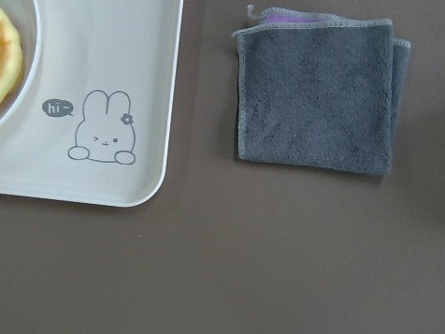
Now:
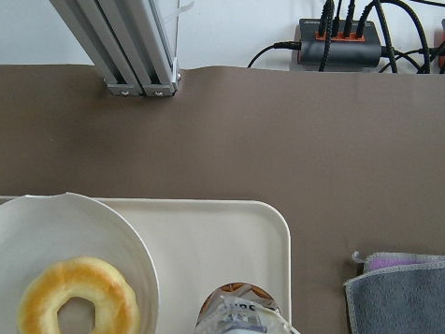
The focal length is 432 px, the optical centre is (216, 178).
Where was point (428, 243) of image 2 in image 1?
[334, 7]
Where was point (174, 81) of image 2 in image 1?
out of view
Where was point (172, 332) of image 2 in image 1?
[60, 84]
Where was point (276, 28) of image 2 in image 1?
out of view
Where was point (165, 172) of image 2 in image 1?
out of view
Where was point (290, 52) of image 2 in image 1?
out of view
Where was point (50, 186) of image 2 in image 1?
out of view
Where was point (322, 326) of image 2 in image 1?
[211, 86]
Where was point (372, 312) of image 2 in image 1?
[261, 70]
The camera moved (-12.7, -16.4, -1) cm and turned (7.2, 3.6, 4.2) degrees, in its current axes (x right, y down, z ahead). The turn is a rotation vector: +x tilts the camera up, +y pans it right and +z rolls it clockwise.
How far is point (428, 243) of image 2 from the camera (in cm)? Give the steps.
Same point in image 1: (334, 7)
Lens distortion: small
Corrected for the turn = (334, 7) rotated by (-7.2, -3.6, -4.2) degrees = (291, 62)
Parallax in y = 62 − 243 = -181 px
Pixels from centre = 62 − 178 = -116 px
Depth = (focal length × move down − pixels from centre × move ahead) ÷ parallax = (432 × (-16.4) − (-116) × (-1)) ÷ (-181) = (-7084.8 − 116) ÷ (-181) = -7200.8 ÷ (-181) = 39.8 cm
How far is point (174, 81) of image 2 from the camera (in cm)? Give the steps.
Same point in image 1: out of view, so can't triangulate
Estimated depth ≈ 40.7 cm
